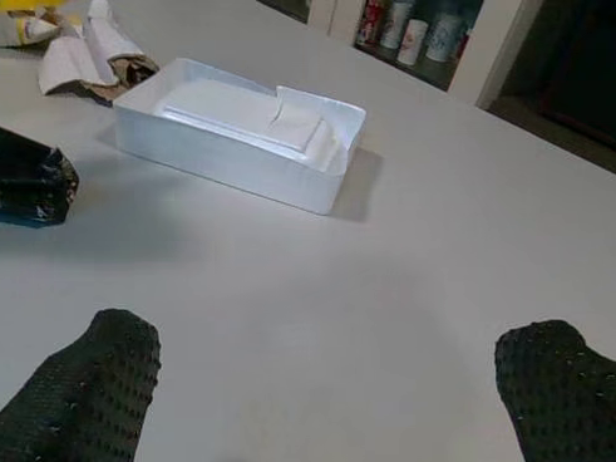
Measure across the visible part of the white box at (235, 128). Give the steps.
Physical size ≈ 15.0 cm
Endpoints: (126, 94), (349, 163)
Size in pixels = sqrt((349 - 126)^2 + (163 - 94)^2) = 233 px
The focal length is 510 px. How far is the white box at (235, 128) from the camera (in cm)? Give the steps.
Distance = focal length * physical size / size in pixels = 510 * 15.0 / 233 = 32.8 cm
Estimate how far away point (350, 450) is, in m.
0.198
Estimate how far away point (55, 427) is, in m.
0.063
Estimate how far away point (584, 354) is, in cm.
7.8
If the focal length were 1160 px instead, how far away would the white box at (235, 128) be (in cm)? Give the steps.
Distance = focal length * physical size / size in pixels = 1160 * 15.0 / 233 = 74.7 cm
